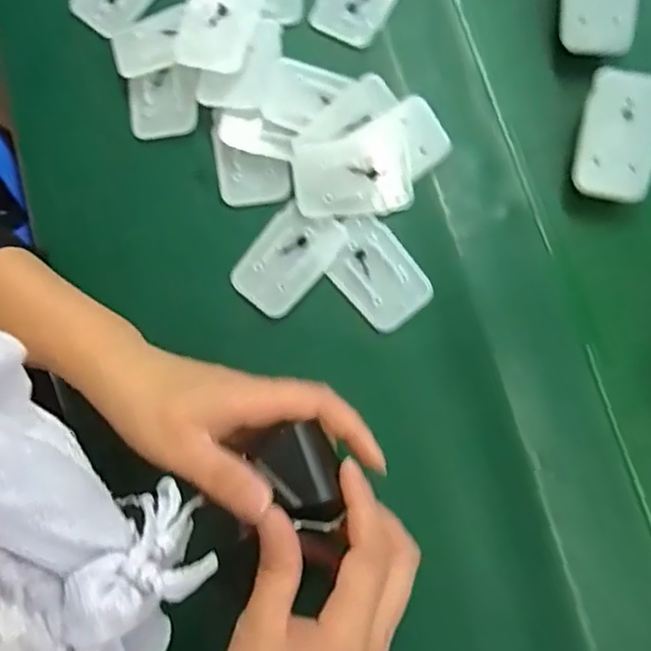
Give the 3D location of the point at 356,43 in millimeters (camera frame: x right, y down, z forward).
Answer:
(20, -181, 402)

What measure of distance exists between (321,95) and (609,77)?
0.165 metres

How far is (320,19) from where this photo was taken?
402mm

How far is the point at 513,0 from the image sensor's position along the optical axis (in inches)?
16.77

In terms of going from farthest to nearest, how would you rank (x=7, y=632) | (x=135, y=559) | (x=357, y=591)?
1. (x=357, y=591)
2. (x=135, y=559)
3. (x=7, y=632)

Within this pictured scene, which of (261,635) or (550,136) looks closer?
(261,635)

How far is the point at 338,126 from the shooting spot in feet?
1.241

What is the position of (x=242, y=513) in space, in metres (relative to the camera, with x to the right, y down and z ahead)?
(-0.036, 0.081, 0.279)

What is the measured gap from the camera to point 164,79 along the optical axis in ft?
1.313

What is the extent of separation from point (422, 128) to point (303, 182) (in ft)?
0.258

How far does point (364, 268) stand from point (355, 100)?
0.333 ft

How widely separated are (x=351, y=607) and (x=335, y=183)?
230 millimetres

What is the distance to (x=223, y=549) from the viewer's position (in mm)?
428

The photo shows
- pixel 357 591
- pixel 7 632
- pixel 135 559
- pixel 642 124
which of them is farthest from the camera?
pixel 642 124

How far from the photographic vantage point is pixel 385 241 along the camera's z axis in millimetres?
379

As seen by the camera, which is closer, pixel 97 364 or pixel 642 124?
pixel 97 364

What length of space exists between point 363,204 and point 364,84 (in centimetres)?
7.3

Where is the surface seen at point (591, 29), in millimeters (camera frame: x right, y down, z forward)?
(162, -180, 381)

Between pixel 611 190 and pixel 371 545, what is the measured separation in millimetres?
240

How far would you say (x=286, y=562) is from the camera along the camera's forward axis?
291mm

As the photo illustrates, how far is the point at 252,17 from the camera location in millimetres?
392

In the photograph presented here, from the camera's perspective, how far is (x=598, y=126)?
1.181ft
